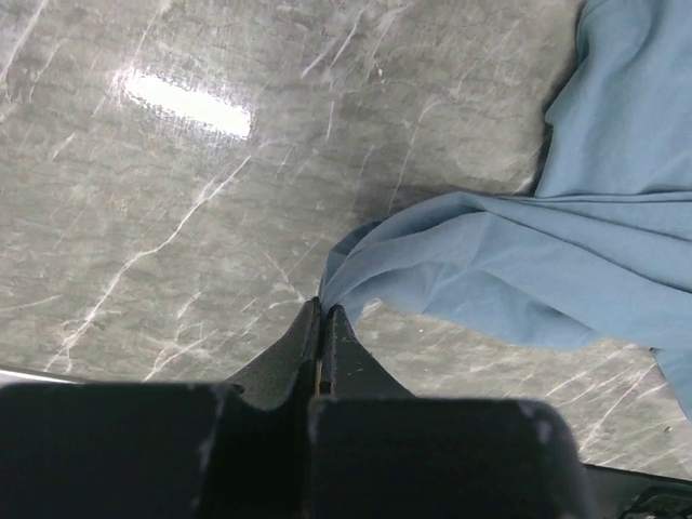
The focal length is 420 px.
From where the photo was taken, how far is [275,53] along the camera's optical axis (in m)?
0.202

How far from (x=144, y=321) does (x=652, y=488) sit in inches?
23.24

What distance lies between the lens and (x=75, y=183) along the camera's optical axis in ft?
0.739

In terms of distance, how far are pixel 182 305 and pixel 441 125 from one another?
0.642 ft

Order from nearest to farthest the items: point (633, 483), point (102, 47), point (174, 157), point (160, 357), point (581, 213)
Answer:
1. point (102, 47)
2. point (174, 157)
3. point (581, 213)
4. point (160, 357)
5. point (633, 483)

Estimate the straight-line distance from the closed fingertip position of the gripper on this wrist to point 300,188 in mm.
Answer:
112

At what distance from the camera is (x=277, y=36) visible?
198mm

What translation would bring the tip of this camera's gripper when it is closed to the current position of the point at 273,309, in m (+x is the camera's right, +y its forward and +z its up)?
(-0.043, 0.138, -0.015)

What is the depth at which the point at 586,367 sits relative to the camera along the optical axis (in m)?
0.360

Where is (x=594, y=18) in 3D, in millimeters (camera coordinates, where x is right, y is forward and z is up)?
(122, 205, 119)

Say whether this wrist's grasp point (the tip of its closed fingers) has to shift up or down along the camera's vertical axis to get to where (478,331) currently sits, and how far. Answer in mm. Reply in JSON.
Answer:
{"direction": "down", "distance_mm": 35}

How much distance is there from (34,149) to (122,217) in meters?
0.052

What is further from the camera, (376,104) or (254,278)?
(254,278)

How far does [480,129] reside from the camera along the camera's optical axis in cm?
23.4

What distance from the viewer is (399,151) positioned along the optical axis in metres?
0.236

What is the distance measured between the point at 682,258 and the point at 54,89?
378 millimetres

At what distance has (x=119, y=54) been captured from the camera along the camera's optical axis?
0.195 meters

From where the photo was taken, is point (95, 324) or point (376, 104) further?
point (95, 324)

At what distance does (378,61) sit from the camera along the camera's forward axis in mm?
209

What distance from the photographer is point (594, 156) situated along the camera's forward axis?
241mm

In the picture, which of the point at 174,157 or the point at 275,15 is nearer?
the point at 275,15

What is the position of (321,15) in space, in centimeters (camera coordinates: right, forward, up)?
(-1.1, 19.5, 11.5)

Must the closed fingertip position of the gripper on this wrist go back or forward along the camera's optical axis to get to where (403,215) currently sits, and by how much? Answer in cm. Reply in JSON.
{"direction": "forward", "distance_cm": 8.9}

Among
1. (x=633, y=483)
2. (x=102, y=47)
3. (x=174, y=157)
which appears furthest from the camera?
(x=633, y=483)

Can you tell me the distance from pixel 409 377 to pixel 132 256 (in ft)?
0.730

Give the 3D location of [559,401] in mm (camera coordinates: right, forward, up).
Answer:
(197, 384, -127)

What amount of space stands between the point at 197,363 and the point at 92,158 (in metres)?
0.158
